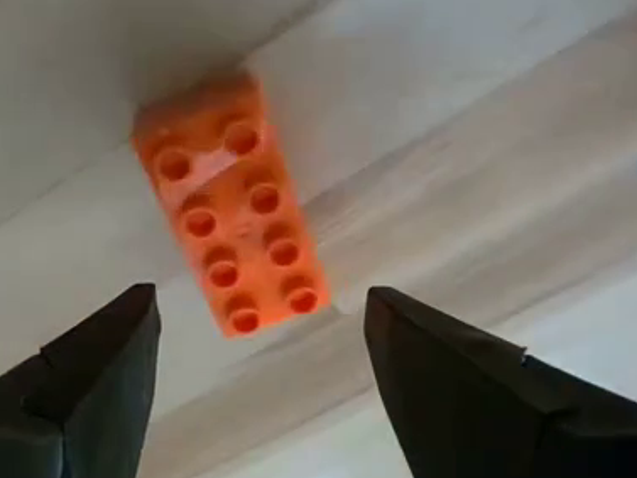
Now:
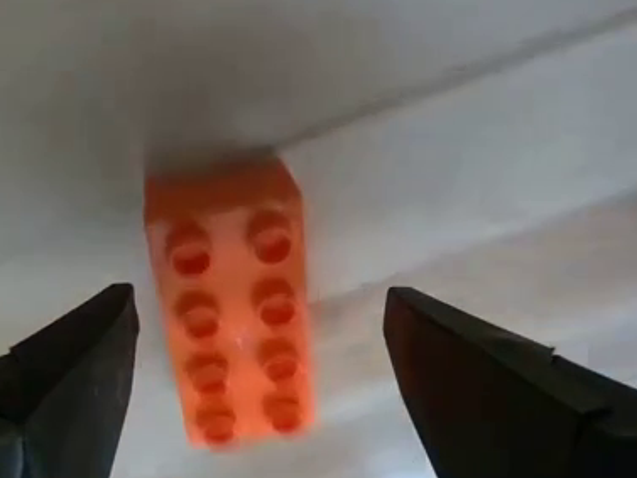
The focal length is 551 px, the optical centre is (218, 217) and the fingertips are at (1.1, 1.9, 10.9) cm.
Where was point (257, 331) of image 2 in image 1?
[254, 222]
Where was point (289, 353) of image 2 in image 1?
[287, 237]
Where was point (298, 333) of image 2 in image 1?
[289, 217]
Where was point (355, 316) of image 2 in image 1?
[354, 203]
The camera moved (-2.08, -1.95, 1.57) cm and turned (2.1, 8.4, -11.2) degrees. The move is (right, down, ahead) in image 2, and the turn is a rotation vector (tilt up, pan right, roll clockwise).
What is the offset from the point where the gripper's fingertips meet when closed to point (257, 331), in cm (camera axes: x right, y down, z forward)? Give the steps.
In image 1: (254, 222)
Lens distortion: small
Without the rotation = (254, 222) rotated by (-2.1, -8.4, 11.2) degrees = (170, 241)
Shift in y = 241 - 331 = -90 px
Pixels from centre = 241 - 217 = 24 px
Depth = (focal length * move down - pixels from centre * move ahead) / shift = (551 * (-1.95) - 24 * 1.57) / (-90) = (-1074.45 - 37.68) / (-90) = -1112.13 / (-90) = 12.4 cm
Right of the camera = (x - centre x) * depth / focal length = (257 - 218) * 12.4 / 551 = 0.9 cm
Down from the camera = (y - centre y) * depth / focal length = (331 - 217) * 12.4 / 551 = 2.6 cm
Offset = (right, down, depth) - fingertips = (0.9, 2.6, 12.4) - (1.1, 1.9, 10.9) = (-0.2, 0.7, 1.5) cm
Between the fingers? maybe
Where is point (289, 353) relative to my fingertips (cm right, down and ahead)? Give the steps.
In image 1: (287, 237)
Lens distortion: small
Without the rotation = (287, 237) rotated by (-2.1, -8.4, 11.2) degrees = (199, 262)
Shift in y = 262 - 353 = -91 px
Pixels from centre = 262 - 217 = 45 px
Depth = (focal length * move down - pixels from centre * move ahead) / shift = (551 * (-1.95) - 45 * 1.57) / (-91) = (-1074.45 - 70.65) / (-91) = -1145.1 / (-91) = 12.6 cm
Right of the camera = (x - centre x) * depth / focal length = (289 - 218) * 12.6 / 551 = 1.6 cm
Down from the camera = (y - centre y) * depth / focal length = (353 - 217) * 12.6 / 551 = 3.1 cm
Offset = (right, down, depth) - fingertips = (1.6, 3.1, 12.6) - (1.1, 1.9, 10.9) = (0.5, 1.2, 1.7) cm
Between the fingers? maybe
